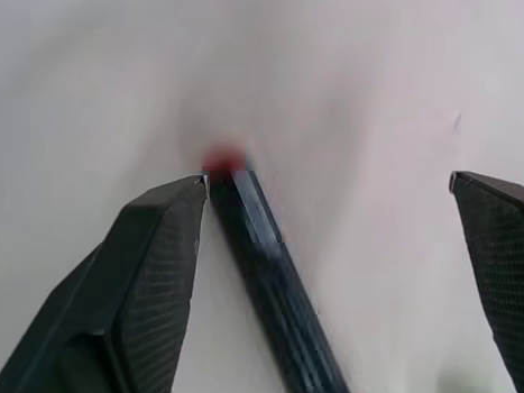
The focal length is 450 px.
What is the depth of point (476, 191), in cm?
9.1
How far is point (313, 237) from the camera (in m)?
0.175
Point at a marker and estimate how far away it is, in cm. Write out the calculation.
Pixel: (274, 289)
Opposite edges: (252, 304), (300, 282)
Size in pixels = √((300 - 252)² + (304 - 282)²) = 53 px
Real size ≈ 1.9 cm
Distance = focal length · real size / size in pixels = 450 · 1.9 / 53 = 16.1 cm
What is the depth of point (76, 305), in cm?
5.9
